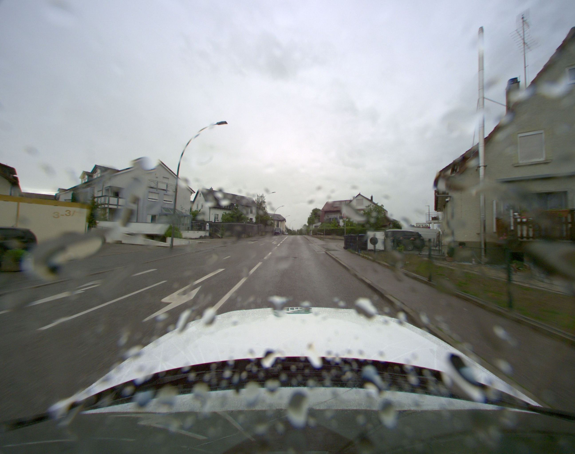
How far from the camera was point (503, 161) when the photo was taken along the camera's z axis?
998cm

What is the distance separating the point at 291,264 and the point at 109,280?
6.17 m

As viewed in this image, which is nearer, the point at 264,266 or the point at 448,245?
the point at 264,266

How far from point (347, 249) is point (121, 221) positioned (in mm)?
25663

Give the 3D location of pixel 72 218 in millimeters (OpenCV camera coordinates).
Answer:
(-14936, -515, 14681)

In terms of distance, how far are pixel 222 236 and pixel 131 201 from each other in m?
12.3

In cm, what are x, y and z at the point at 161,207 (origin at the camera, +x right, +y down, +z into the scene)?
(-1745, -237, 2881)

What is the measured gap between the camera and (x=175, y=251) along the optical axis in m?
14.4

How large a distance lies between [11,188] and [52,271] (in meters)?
29.7

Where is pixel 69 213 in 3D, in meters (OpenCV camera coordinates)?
(-15.00, -0.85, 14.55)

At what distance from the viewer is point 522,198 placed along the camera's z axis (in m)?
9.89

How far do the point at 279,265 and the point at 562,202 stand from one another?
1217 cm

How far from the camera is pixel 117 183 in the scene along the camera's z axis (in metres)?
26.2

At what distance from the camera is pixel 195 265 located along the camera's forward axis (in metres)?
9.47

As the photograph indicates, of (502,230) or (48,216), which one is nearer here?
(502,230)

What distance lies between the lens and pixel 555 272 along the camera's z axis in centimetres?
621

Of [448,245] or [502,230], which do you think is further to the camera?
[448,245]

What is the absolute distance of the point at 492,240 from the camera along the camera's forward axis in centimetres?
1005

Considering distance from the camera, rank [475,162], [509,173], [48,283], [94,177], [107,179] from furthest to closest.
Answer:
[94,177] → [107,179] → [475,162] → [509,173] → [48,283]

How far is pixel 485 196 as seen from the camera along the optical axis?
33.7 feet

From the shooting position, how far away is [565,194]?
893cm

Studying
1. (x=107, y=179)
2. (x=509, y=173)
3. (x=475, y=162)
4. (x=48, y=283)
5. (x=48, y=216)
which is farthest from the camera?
(x=107, y=179)

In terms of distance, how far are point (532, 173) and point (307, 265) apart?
418 inches
